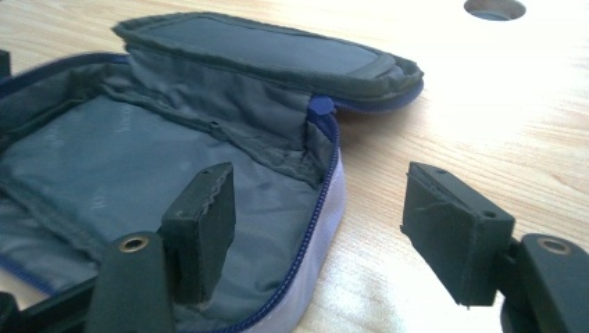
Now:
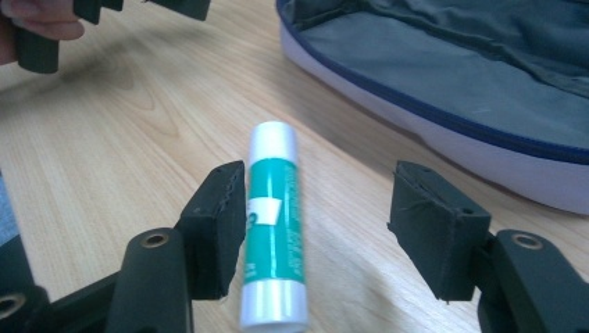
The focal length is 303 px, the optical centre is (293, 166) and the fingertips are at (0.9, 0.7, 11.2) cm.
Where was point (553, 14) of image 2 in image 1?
[251, 91]
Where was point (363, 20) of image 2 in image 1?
[97, 110]
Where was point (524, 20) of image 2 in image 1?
[235, 96]
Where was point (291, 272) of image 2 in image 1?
out of view
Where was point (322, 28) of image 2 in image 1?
[43, 133]
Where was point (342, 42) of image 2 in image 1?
[66, 148]
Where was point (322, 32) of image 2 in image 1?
[42, 139]
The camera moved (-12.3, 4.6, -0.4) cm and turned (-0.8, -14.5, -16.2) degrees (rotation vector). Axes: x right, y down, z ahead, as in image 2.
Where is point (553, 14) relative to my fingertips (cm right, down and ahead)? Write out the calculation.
Same point in image 1: (251, 91)
Lens distortion: small
Without the rotation = (251, 91) rotated by (0.8, 14.5, 16.2) degrees = (351, 88)
Parallax in x = 351 − 553 = -202 px
Pixels from centre = 351 − 293 = 58 px
Depth = (focal length × move right − pixels from centre × move ahead) / parallax = (303 × (-12.3) − 58 × (-0.4)) / (-202) = (-3726.9 − (-23.2)) / (-202) = -3703.7 / (-202) = 18.3 cm
Right of the camera = (x − centre x) × depth / focal length = (553 − 293) × 18.3 / 303 = 15.7 cm
Down from the camera = (y − centre y) × depth / focal length = (14 − 166) × 18.3 / 303 = -9.2 cm
Offset = (right, down, depth) − fingertips = (15.7, -9.2, 18.3) − (0.9, 0.7, 11.2) = (14.8, -9.9, 7.1) cm
Between the fingers? no
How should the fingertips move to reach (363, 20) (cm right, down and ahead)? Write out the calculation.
Same point in image 1: (97, 110)
Lens distortion: small
Without the rotation = (97, 110) rotated by (0.8, 14.5, 16.2) degrees = (211, 75)
Parallax in x = 211 − 363 = -152 px
Pixels from centre = 211 − 293 = -82 px
Depth = (focal length × move right − pixels from centre × move ahead) / parallax = (303 × (-12.3) − (-82) × (-0.4)) / (-152) = (-3726.9 − 32.8) / (-152) = -3759.7 / (-152) = 24.7 cm
Right of the camera = (x − centre x) × depth / focal length = (363 − 293) × 24.7 / 303 = 5.7 cm
Down from the camera = (y − centre y) × depth / focal length = (20 − 166) × 24.7 / 303 = -11.9 cm
Offset = (right, down, depth) − fingertips = (5.7, -11.9, 24.7) − (0.9, 0.7, 11.2) = (4.8, -12.6, 13.5) cm
Between the fingers? no
